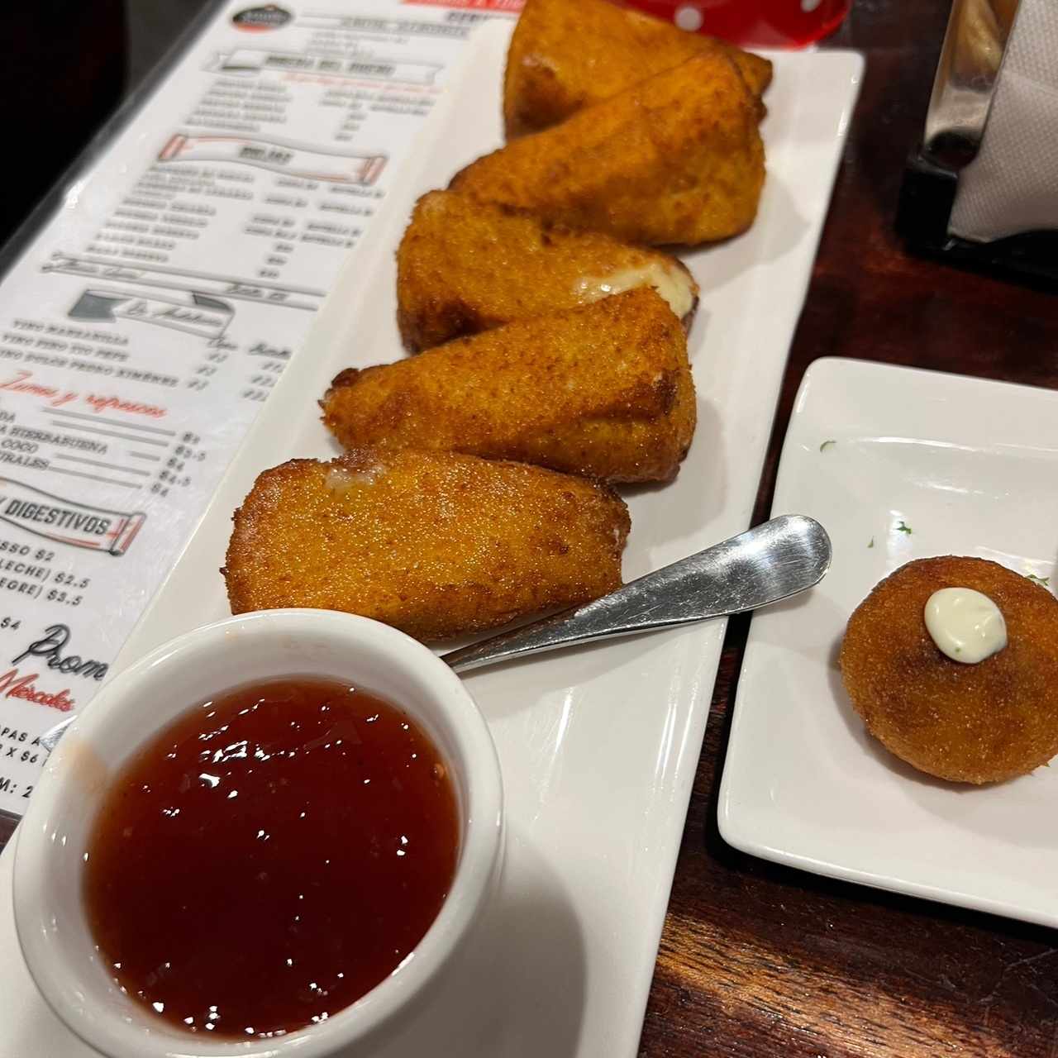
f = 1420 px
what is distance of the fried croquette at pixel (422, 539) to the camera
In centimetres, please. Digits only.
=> 25.1
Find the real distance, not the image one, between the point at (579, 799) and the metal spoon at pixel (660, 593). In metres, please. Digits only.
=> 0.039
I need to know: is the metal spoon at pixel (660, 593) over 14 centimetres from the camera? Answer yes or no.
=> Yes.
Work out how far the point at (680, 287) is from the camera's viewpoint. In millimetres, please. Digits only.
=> 286
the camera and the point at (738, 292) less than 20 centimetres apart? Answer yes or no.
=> No.
